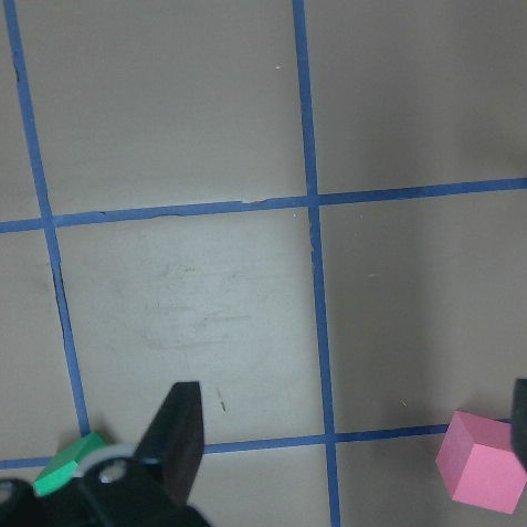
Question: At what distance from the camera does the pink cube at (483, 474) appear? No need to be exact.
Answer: It's about 462 millimeters away.

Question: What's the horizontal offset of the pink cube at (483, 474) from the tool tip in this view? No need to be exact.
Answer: Maybe 129 millimeters right.

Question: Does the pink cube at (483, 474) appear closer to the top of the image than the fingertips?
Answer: No.

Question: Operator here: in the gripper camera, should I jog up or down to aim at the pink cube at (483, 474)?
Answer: Shift down, then it points at the pink cube at (483, 474).

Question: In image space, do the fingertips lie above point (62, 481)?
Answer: Yes.

